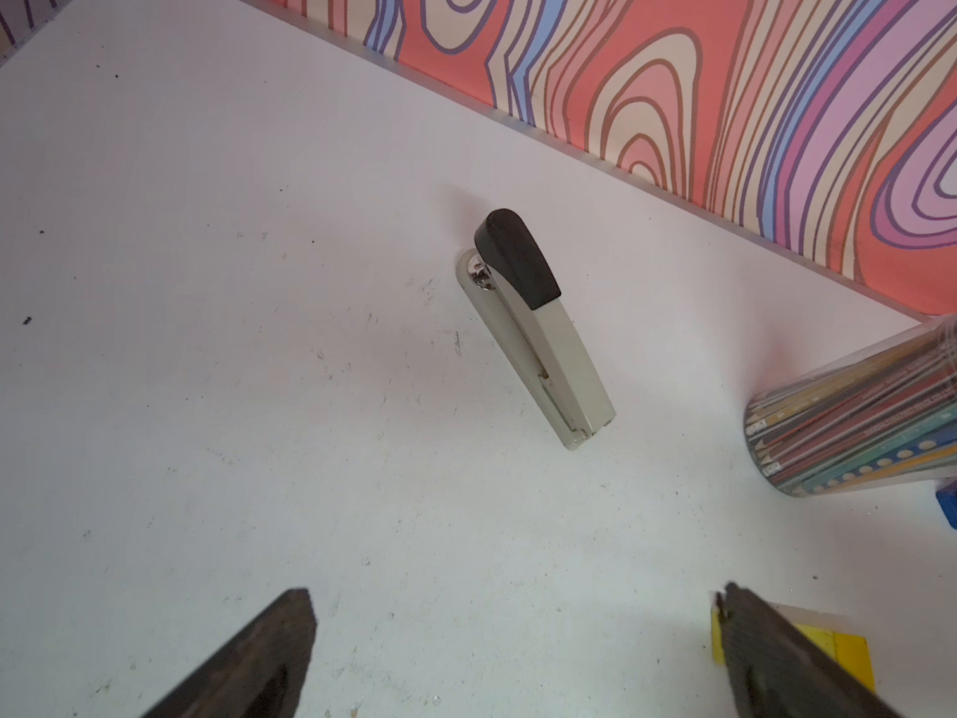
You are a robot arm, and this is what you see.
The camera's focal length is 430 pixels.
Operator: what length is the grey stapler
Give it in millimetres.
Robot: approx. 137 millimetres
